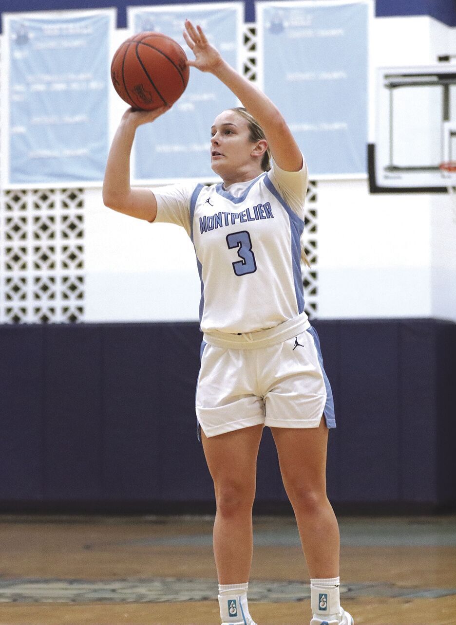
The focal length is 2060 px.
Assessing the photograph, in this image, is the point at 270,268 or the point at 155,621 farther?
the point at 155,621

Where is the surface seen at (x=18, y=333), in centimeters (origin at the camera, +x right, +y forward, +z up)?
(-175, 1720, -17)

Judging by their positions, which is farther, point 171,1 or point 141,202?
point 171,1

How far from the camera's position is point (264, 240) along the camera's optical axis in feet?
21.8

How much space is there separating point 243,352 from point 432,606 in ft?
7.55

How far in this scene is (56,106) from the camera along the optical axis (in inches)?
701

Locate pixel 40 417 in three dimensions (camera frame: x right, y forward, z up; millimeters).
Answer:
(-1559, 17109, -874)

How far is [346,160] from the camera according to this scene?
1695 centimetres

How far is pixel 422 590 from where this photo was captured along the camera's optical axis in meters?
9.53

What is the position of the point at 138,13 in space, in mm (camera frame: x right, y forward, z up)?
(-771, 17625, 2563)

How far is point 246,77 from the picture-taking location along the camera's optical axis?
17094 mm

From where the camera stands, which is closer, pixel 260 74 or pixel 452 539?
pixel 452 539

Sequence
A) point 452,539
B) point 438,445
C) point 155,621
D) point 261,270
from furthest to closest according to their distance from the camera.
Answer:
point 438,445 → point 452,539 → point 155,621 → point 261,270

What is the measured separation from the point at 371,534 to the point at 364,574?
12.7 ft

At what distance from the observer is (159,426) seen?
16.8 metres

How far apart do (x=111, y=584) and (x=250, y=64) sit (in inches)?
320

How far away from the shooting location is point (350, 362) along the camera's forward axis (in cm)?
1645

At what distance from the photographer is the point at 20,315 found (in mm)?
17875

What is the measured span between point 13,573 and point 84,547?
243cm

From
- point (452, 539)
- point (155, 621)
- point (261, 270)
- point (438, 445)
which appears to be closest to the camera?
point (261, 270)

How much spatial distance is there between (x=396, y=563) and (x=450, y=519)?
483 cm

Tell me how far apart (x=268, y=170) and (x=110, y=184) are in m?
0.92

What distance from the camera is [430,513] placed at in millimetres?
16594
